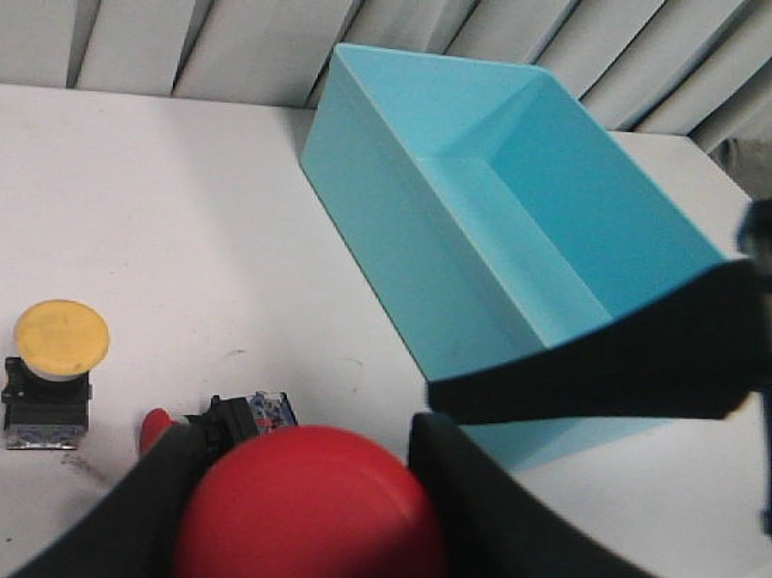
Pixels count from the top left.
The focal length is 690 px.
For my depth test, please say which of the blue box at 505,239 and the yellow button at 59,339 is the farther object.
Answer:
The blue box sits farther back.
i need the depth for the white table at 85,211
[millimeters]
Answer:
It's roughly 426 mm from the lens.
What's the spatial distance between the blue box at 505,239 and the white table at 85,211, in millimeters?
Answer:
Straight line: 336 mm.
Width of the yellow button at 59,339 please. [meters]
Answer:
Approximately 0.035 m.
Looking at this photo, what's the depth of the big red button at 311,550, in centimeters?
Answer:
Maybe 9.1 cm.
